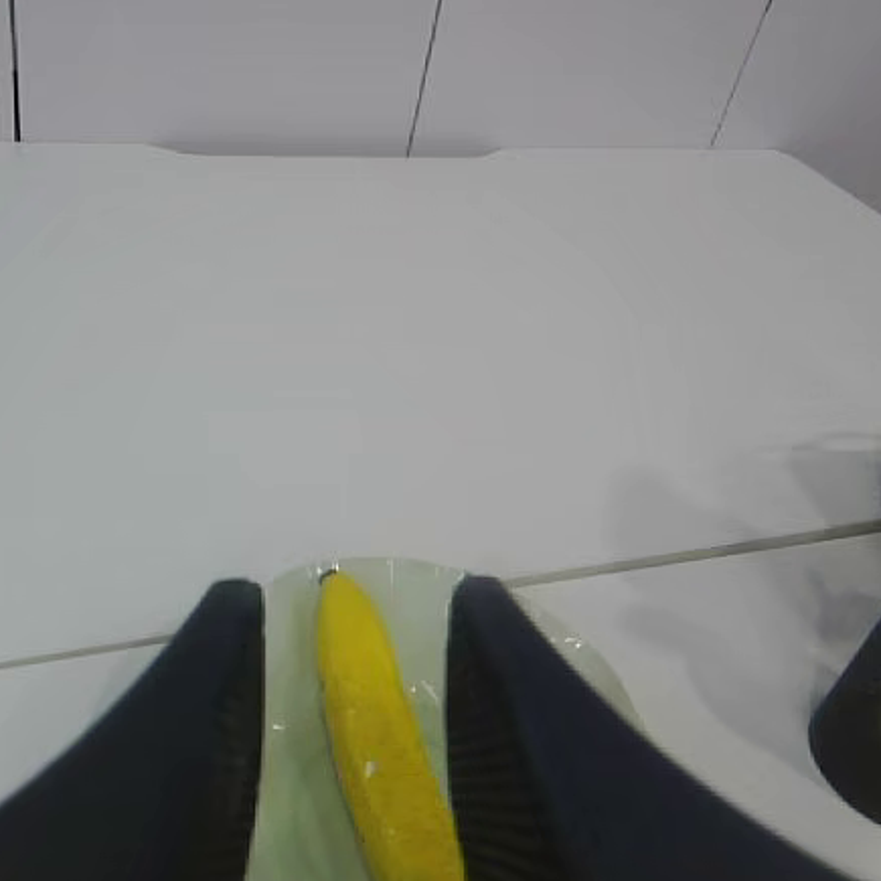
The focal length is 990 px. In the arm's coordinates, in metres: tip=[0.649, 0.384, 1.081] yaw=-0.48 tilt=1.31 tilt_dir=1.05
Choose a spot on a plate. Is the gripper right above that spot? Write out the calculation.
Plate: pixel (304, 861)
Spot straight below the gripper: below the image
Error right in the image ≈ 0.035 m
Error up in the image ≈ 0.150 m
Image right, in the arm's axes = (cos(yaw), sin(yaw)) = (cos(-0.48), sin(-0.48)) = (0.887, -0.462)
Image up, in the arm's axes = (-sin(yaw), cos(yaw)) = (0.462, 0.887)
Move = error right × image right + error up × image up = 0.035 × (0.887, -0.462) + 0.150 × (0.462, 0.887) = (0.100, 0.117) m
Goal = tip + move = (0.649, 0.384) + (0.100, 0.117) = (0.749, 0.501) m
Length of the move = √(0.100² + 0.117²) = 0.154 m
Lined up (within 0.02 m)? 0.154 ≥ 0.02, so no
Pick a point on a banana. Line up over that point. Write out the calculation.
Banana: pixel (404, 821)
Spot straight below the gripper: below the image
Error right in the image ≈ 0.070 m
Error up in the image ≈ 0.149 m
Image right, in the arm's axes = (cos(yaw), sin(yaw)) = (cos(-0.48), sin(-0.48)) = (0.887, -0.462)
Image up, in the arm's axes = (-sin(yaw), cos(yaw)) = (0.462, 0.887)
Move = error right × image right + error up × image up = 0.070 × (0.887, -0.462) + 0.149 × (0.462, 0.887) = (0.131, 0.100) m
Goal = tip + move = (0.649, 0.384) + (0.131, 0.100) = (0.780, 0.484) m
Length of the move = √(0.131² + 0.100²) = 0.165 m
Lined up already (within 0.02 m)? 0.165 ≥ 0.02, so no
